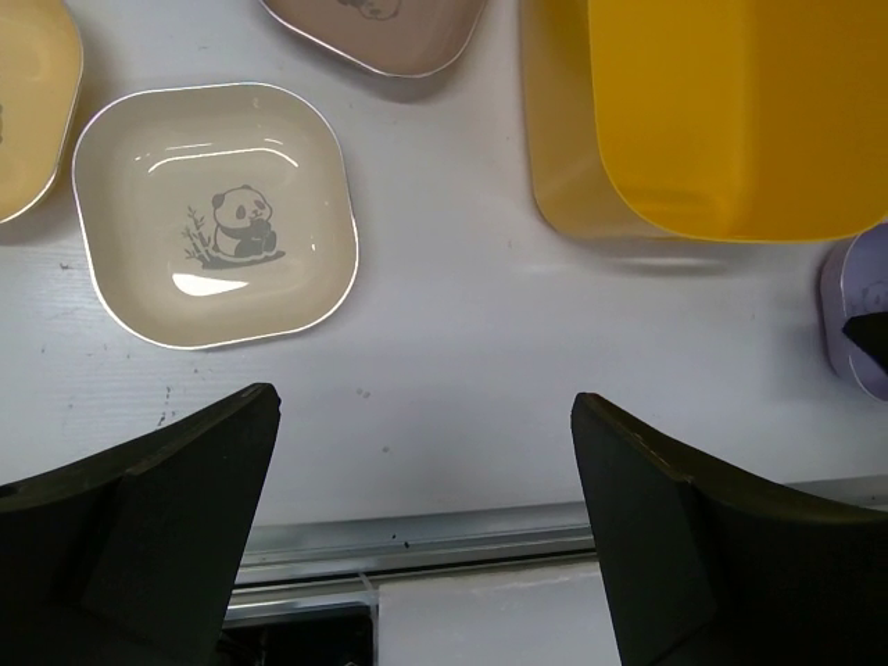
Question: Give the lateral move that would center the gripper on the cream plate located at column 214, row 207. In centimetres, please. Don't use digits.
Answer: Fourteen centimetres to the left.

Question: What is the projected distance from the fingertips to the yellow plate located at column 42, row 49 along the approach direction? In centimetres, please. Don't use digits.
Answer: Twenty-three centimetres.

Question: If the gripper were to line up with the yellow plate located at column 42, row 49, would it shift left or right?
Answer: Left.

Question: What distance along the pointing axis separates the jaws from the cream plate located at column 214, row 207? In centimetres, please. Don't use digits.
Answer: Nineteen centimetres.

